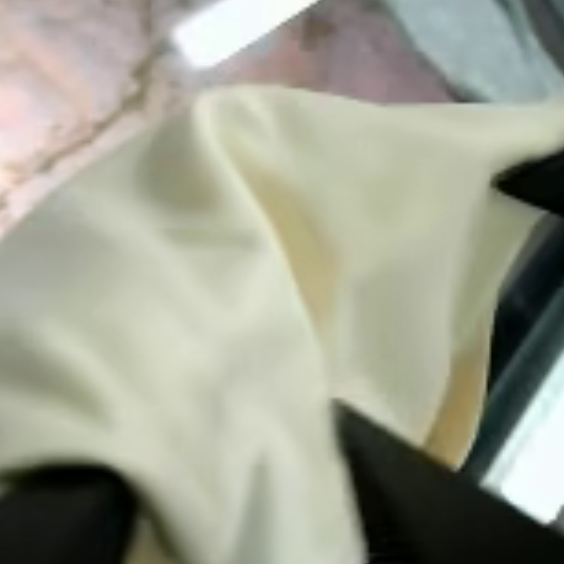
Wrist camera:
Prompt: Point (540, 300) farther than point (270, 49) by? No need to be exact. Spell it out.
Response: one hundred forty-six millimetres

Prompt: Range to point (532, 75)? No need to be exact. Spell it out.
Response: eight hundred thirty-nine millimetres

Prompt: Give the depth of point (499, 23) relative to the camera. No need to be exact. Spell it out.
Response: eight hundred twenty-nine millimetres

